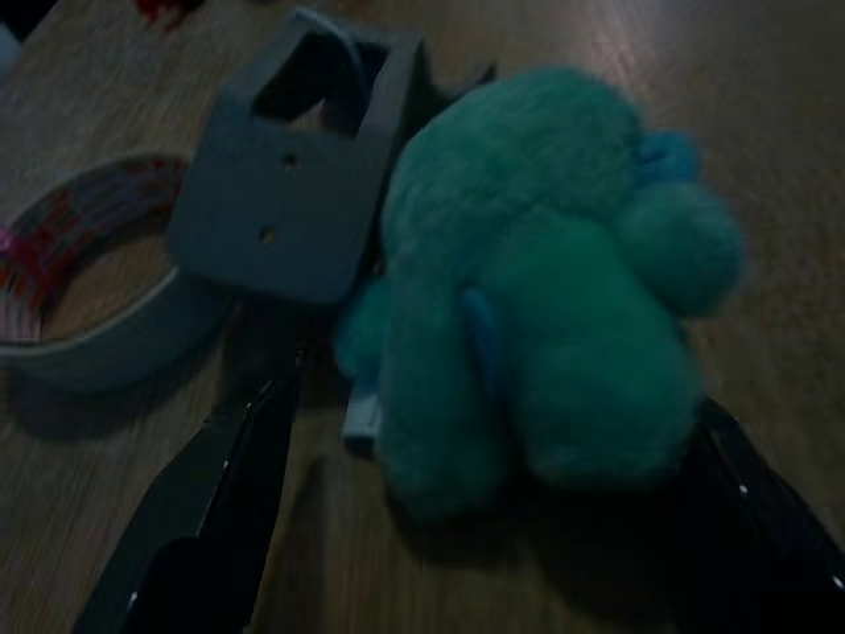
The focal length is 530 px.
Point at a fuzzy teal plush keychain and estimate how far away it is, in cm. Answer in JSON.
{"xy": [556, 238], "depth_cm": 7.9}
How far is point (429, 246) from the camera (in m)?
0.088
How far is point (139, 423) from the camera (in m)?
0.142
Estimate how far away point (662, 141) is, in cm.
10.0
